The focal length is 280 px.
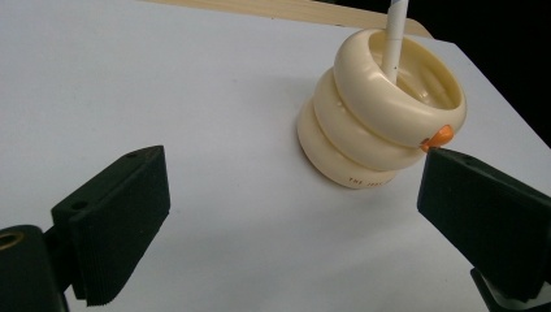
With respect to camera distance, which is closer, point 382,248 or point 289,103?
point 382,248

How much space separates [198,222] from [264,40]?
8.78 inches

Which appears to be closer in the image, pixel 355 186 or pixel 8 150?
pixel 8 150

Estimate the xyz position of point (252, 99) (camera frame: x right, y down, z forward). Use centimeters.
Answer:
(-2.1, -5.3, 26.3)

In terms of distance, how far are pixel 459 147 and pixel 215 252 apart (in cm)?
32.0

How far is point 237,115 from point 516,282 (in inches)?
8.31

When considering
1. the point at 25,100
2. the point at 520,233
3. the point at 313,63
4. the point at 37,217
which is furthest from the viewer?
the point at 313,63

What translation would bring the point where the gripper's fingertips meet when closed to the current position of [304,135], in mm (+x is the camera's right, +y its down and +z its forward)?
(14, -19, 123)

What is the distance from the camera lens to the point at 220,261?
0.176 metres

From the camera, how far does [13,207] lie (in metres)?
0.152

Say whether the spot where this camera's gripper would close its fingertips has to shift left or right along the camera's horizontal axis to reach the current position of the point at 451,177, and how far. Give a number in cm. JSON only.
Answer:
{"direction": "right", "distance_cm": 4.4}

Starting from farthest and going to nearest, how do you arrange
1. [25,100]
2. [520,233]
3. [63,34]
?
[63,34] > [25,100] > [520,233]

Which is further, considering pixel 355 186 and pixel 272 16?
pixel 272 16

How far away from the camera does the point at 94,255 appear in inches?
2.40

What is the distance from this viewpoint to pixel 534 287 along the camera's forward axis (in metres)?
0.066

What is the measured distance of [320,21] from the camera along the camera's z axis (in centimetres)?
43.1

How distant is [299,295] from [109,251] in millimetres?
146

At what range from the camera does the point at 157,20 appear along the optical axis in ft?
0.904

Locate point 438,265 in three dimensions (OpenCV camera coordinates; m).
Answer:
(0.138, 0.093, 0.237)

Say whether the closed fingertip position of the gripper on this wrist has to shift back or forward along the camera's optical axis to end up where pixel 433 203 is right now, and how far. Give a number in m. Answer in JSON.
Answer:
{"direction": "back", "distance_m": 0.019}

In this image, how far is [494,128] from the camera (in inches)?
15.93

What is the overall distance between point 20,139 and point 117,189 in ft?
0.521

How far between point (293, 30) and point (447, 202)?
316mm

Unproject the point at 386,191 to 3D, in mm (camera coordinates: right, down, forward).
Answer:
(103, 33, 260)

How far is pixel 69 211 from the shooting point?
0.191ft

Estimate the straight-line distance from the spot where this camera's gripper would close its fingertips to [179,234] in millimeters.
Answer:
106

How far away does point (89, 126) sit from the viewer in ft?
0.629
